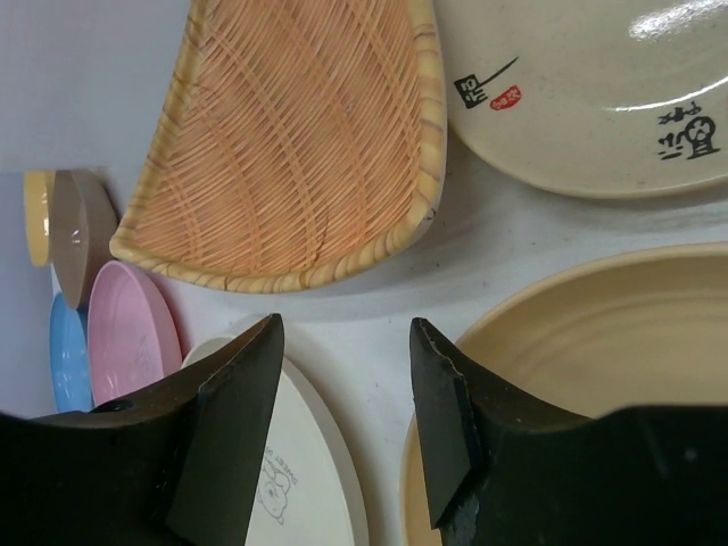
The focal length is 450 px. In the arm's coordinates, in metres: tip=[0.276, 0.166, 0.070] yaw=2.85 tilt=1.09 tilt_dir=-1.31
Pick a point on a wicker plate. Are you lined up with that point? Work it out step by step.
Wicker plate: at (294, 167)
Where the gripper would land if lowered vertically: (443, 316)
Gap right in the image ~ -0.090 m
Gap up in the image ~ 0.073 m
Image right, in the arm's axes = (cos(yaw), sin(yaw)) = (cos(2.85), sin(2.85)) = (-0.958, 0.287)
Image up, in the arm's axes = (-sin(yaw), cos(yaw)) = (-0.287, -0.958)
Move = gap right * image right + gap up * image up = -0.090 * (-0.958, 0.287) + 0.073 * (-0.287, -0.958) = (0.065, -0.096) m
Goal = tip + move = (0.276, 0.166) + (0.065, -0.096) = (0.341, 0.070) m
Distance to move = sqrt(0.065**2 + (-0.096)**2) = 0.116 m
Lined up (within 0.02 m)? 0.116 >= 0.02, so no
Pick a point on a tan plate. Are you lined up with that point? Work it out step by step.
Tan plate: at (610, 334)
Where the gripper would land if lowered vertically: (443, 316)
Gap right in the image ~ 0.066 m
Gap up in the image ~ 0.000 m
Image right, in the arm's axes = (cos(yaw), sin(yaw)) = (cos(2.85), sin(2.85)) = (-0.958, 0.287)
Image up, in the arm's axes = (-sin(yaw), cos(yaw)) = (-0.287, -0.958)
Move = gap right * image right + gap up * image up = 0.066 * (-0.958, 0.287) + 0.000 * (-0.287, -0.958) = (-0.063, 0.019) m
Goal = tip + move = (0.276, 0.166) + (-0.063, 0.019) = (0.213, 0.185) m
Distance to move = sqrt((-0.063)**2 + 0.019**2) = 0.066 m
Lined up (within 0.02 m)? 0.066 >= 0.02, so no
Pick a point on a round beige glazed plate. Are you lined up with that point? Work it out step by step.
Round beige glazed plate: at (589, 99)
Where the gripper would land if lowered vertically: (443, 316)
Gap right in the image ~ 0.059 m
Gap up in the image ~ 0.074 m
Image right, in the arm's axes = (cos(yaw), sin(yaw)) = (cos(2.85), sin(2.85)) = (-0.958, 0.287)
Image up, in the arm's axes = (-sin(yaw), cos(yaw)) = (-0.287, -0.958)
Move = gap right * image right + gap up * image up = 0.059 * (-0.958, 0.287) + 0.074 * (-0.287, -0.958) = (-0.078, -0.054) m
Goal = tip + move = (0.276, 0.166) + (-0.078, -0.054) = (0.198, 0.112) m
Distance to move = sqrt((-0.078)**2 + (-0.054)**2) = 0.095 m
Lined up (within 0.02 m)? 0.095 >= 0.02, so no
